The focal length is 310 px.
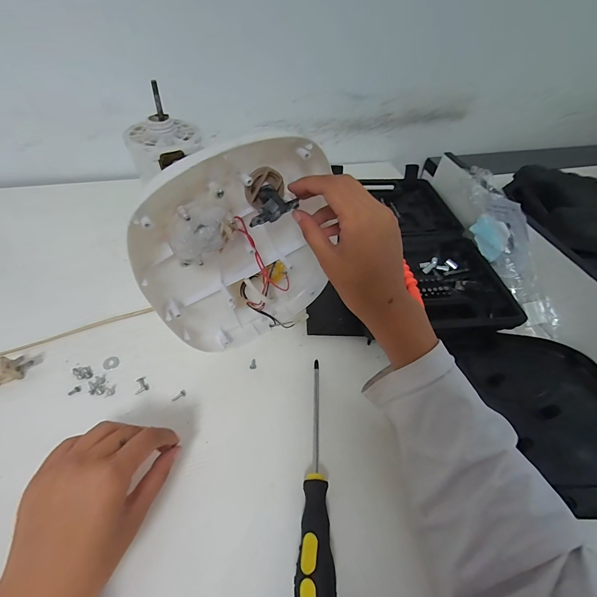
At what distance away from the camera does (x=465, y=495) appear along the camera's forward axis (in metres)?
0.22

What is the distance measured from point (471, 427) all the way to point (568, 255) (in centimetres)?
29.6

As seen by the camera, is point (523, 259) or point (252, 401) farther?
point (523, 259)

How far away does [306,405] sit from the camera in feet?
1.07

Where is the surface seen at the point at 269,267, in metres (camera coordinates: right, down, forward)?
(-0.032, -0.034, 0.339)

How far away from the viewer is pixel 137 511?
0.733 ft

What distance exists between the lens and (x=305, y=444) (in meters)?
0.30

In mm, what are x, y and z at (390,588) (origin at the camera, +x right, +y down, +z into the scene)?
(75, 237, 252)

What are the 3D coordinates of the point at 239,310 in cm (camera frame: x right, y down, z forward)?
(-7.2, 1.5, 37.4)

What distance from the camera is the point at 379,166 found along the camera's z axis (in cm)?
70.4

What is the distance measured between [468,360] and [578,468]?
0.14m

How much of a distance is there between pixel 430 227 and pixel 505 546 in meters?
0.43

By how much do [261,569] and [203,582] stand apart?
4.7cm

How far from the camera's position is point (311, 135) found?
654 millimetres

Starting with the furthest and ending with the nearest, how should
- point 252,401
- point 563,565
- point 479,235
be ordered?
1. point 479,235
2. point 252,401
3. point 563,565

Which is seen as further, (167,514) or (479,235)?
(479,235)

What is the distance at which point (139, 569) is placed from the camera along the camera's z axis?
24.5 centimetres

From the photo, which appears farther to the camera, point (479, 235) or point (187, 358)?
point (479, 235)

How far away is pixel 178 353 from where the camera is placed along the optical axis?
0.36 meters

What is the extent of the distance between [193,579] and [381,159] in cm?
75.0

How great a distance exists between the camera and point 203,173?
22.4 centimetres

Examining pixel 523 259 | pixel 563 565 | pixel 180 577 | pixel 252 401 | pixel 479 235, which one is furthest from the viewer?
pixel 479 235
